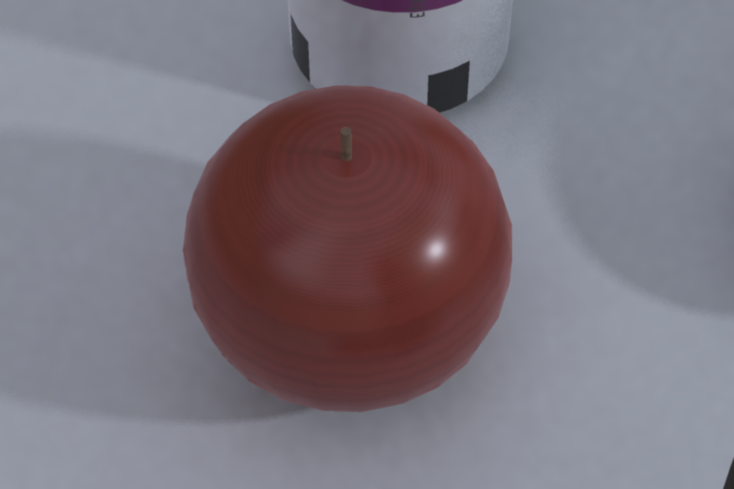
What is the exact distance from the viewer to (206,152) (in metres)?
0.544

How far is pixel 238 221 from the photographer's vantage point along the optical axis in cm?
44.6

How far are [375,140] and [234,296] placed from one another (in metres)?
0.051

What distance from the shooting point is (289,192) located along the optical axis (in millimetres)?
442

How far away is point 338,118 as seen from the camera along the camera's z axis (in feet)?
1.491

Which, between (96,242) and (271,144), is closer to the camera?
(271,144)

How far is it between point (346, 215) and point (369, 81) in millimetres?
102

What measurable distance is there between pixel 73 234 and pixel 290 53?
0.090 m

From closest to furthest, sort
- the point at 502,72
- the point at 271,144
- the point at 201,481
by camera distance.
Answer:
the point at 271,144 < the point at 201,481 < the point at 502,72

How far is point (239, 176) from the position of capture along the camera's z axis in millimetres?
451

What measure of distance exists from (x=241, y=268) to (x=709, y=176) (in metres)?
0.162

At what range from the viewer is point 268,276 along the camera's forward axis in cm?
44.1

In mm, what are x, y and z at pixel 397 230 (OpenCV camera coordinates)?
(7, -3, 439)

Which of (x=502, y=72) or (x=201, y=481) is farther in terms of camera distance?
(x=502, y=72)

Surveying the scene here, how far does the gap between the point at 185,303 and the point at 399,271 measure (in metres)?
0.096

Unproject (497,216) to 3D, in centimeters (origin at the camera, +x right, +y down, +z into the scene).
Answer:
(3.2, -0.7, 46.0)

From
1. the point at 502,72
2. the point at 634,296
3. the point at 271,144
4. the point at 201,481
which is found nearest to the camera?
the point at 271,144

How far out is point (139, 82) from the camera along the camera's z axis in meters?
0.559

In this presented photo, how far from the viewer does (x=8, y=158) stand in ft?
1.782

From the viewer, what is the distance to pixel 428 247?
0.441 metres

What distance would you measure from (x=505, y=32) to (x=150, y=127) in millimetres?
108

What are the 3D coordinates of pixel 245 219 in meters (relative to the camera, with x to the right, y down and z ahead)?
(-0.029, -0.006, 0.445)

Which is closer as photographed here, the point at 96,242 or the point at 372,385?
the point at 372,385
